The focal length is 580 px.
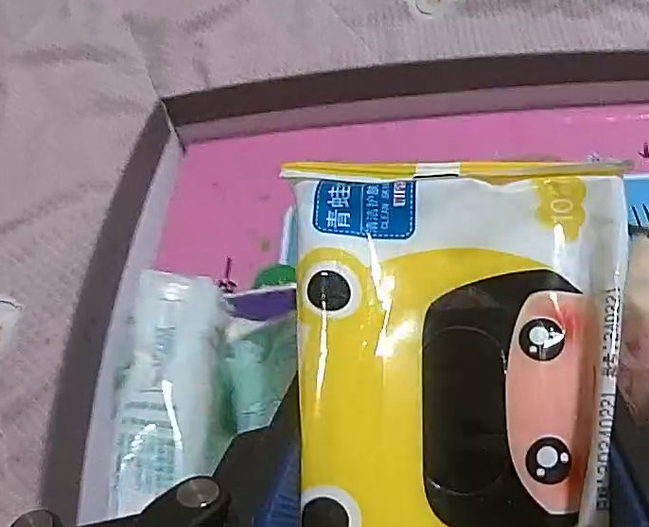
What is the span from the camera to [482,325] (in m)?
0.105

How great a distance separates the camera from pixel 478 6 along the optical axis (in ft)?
0.965

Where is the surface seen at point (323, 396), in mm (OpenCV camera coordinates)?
(-1, 24, 103)

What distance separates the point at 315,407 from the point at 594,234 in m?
0.064

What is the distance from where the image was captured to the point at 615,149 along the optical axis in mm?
230

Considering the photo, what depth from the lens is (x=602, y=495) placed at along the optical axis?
88 millimetres

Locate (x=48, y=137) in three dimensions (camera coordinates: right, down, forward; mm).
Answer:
(-158, -66, 296)

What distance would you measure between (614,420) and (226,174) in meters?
0.211

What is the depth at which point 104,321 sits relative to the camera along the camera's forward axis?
0.697 feet

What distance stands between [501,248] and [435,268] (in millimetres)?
14

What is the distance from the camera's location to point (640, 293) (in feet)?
0.398

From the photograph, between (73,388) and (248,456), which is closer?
(248,456)

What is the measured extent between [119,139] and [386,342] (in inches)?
9.15

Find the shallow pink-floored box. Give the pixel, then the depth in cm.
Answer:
[464,80], 24.8 cm

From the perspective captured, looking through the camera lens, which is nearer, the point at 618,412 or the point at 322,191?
the point at 618,412

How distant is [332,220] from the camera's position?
118mm

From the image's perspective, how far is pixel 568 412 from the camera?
0.311 ft

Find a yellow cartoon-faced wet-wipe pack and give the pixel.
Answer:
(459, 374)
